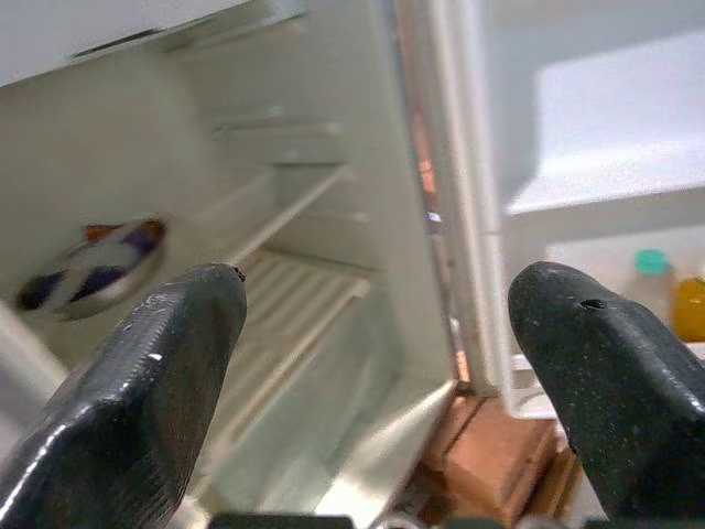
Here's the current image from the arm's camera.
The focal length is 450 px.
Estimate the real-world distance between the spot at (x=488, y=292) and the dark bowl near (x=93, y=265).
41 cm
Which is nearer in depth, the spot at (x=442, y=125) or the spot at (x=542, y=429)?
the spot at (x=442, y=125)
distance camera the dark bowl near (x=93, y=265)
44 cm
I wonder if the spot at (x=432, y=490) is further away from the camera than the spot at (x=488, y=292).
yes
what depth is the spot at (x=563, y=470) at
82 cm
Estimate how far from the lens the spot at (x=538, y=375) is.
9 cm
